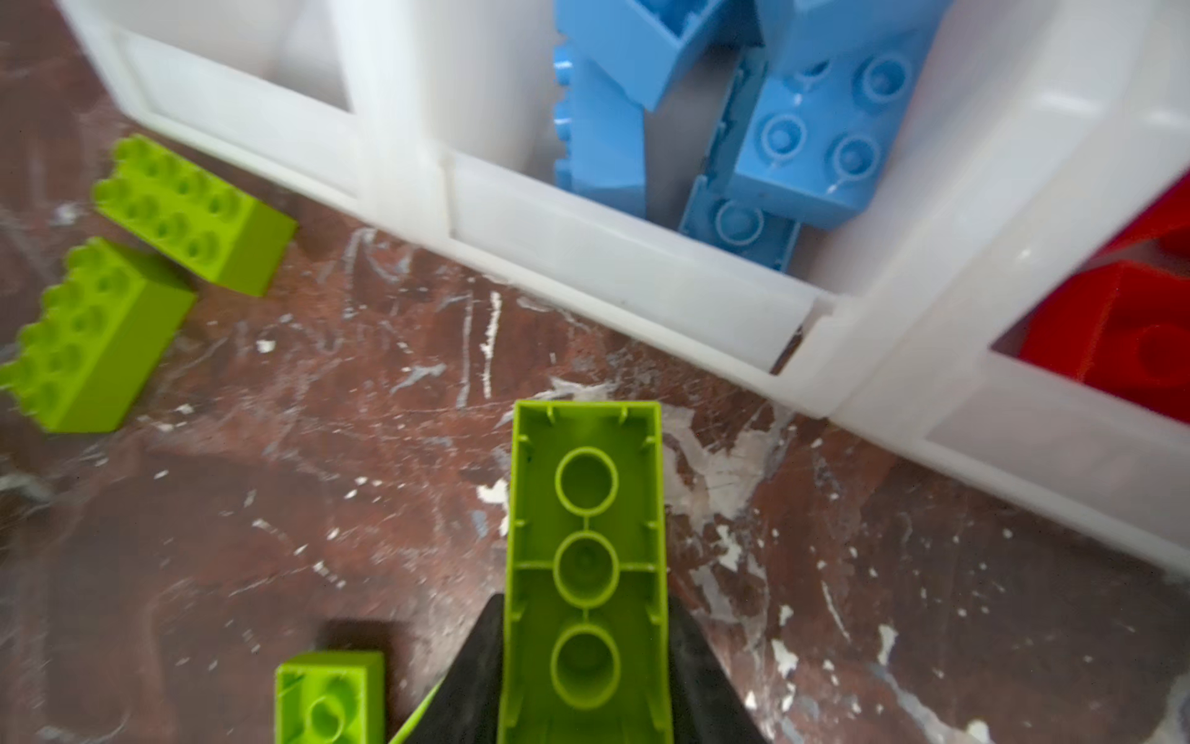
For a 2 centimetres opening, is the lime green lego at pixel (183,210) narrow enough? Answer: no
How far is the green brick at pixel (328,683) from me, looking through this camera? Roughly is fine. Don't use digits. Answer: fourteen centimetres
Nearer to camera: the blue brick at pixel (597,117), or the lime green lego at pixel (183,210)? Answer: the blue brick
